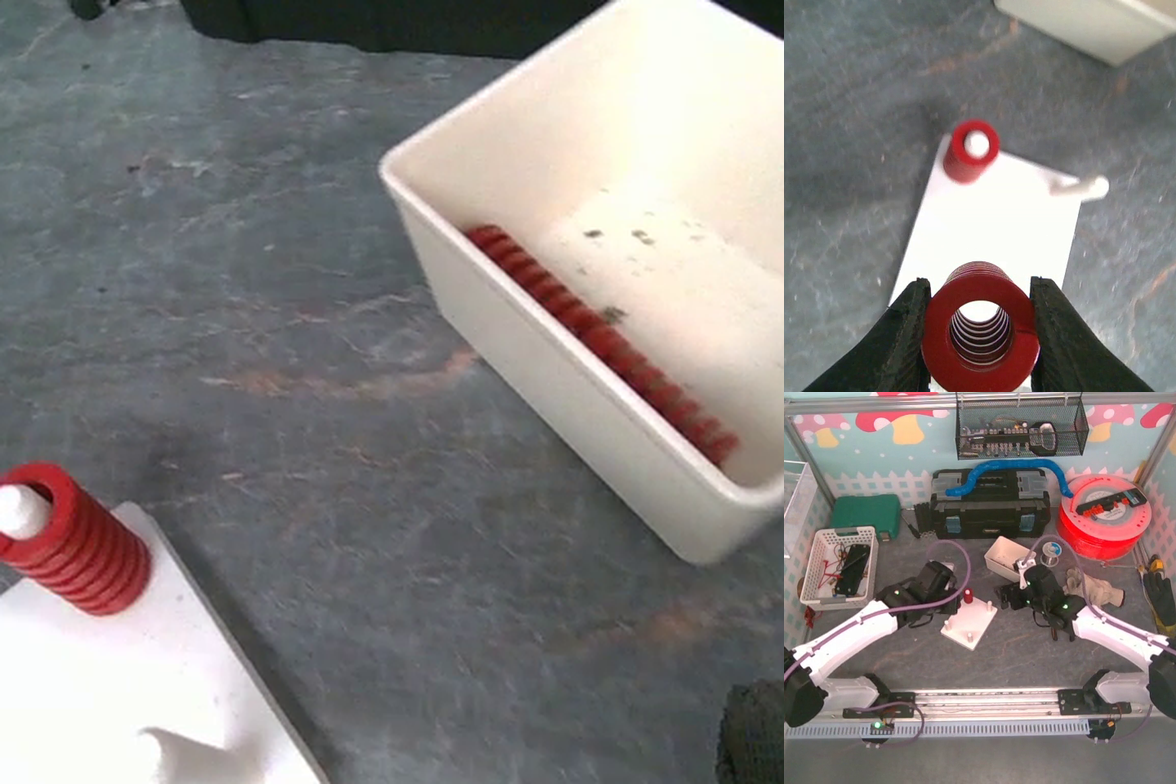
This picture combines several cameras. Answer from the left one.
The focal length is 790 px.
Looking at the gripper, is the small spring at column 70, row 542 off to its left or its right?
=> left
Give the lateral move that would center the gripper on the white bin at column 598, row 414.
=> right 71 mm
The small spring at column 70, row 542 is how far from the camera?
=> about 215 mm
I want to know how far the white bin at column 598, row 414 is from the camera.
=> about 207 mm
